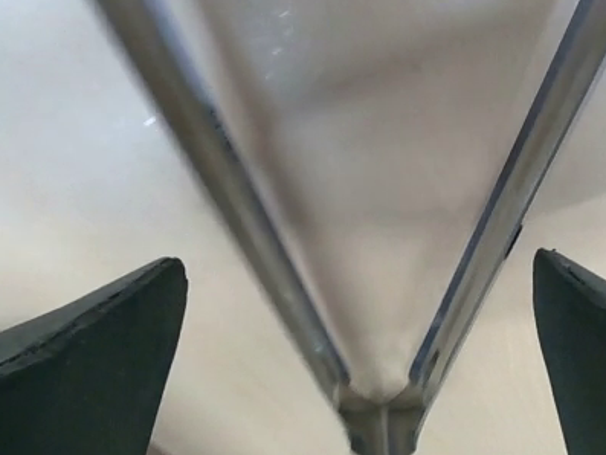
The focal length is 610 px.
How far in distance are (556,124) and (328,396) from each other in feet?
0.409

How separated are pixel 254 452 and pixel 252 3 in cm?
18.4

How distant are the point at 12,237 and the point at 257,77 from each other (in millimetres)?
87

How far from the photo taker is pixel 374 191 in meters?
0.154

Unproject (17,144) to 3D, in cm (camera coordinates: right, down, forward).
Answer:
(-6.9, -2.0, 15.4)

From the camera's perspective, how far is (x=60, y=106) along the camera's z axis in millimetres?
145

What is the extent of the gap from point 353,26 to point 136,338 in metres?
0.077

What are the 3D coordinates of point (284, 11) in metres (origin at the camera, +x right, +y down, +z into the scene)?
(-0.004, -0.045, 0.124)

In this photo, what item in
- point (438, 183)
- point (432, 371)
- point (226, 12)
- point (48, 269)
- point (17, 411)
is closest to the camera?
point (17, 411)

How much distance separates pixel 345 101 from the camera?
0.137 metres

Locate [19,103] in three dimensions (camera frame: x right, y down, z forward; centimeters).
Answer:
(-6.5, -2.9, 14.5)

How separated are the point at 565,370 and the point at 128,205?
0.114 meters

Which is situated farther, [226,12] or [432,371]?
[432,371]

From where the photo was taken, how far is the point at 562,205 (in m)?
0.152

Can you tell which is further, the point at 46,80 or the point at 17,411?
the point at 46,80

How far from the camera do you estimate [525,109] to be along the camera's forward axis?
0.134 meters

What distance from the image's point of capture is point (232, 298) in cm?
18.6

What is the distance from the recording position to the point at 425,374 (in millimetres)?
206

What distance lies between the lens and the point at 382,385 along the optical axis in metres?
0.212

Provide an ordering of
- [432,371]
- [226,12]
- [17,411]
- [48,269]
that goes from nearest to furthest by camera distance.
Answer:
[17,411]
[226,12]
[48,269]
[432,371]

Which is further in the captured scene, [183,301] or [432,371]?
[432,371]

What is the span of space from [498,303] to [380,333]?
0.038 meters

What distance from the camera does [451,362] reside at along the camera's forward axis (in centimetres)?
20.0
